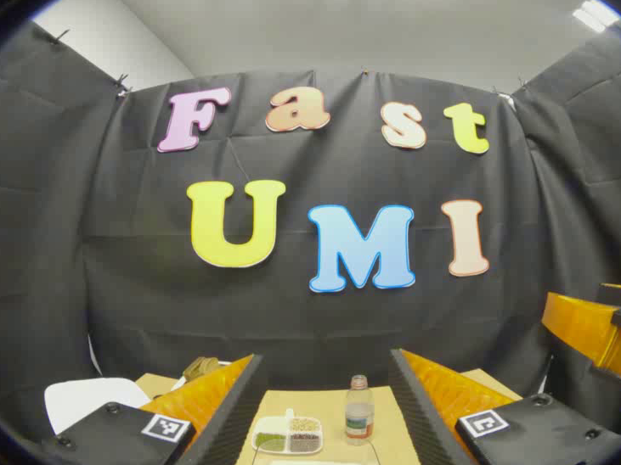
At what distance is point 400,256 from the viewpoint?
0.904 metres

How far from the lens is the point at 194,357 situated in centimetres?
85.0

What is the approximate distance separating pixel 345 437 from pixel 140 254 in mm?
963

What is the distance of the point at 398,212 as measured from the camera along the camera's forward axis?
922 millimetres

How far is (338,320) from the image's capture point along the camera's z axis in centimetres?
88.5

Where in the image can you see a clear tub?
(375, 462)

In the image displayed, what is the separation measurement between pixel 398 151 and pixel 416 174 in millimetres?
123

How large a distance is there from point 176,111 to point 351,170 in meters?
0.820

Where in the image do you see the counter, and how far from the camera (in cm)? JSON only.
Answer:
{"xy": [307, 399], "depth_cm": 71.2}

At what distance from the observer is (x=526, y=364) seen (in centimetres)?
57.7

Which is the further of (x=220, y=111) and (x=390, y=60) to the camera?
(x=390, y=60)

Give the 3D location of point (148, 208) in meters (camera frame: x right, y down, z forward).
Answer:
(-0.632, -0.110, 0.916)

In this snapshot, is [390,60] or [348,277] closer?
[348,277]

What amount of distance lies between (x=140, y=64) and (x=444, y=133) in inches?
87.68

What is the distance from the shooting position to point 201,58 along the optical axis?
200.8cm

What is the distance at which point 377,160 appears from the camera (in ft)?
3.112

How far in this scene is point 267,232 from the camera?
92.2 cm

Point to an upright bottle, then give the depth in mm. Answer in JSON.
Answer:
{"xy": [359, 408], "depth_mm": 460}

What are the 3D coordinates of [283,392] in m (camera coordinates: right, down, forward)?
(-0.099, 0.613, 0.766)

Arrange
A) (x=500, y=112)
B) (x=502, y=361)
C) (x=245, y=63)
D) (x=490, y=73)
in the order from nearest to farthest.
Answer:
1. (x=502, y=361)
2. (x=500, y=112)
3. (x=490, y=73)
4. (x=245, y=63)
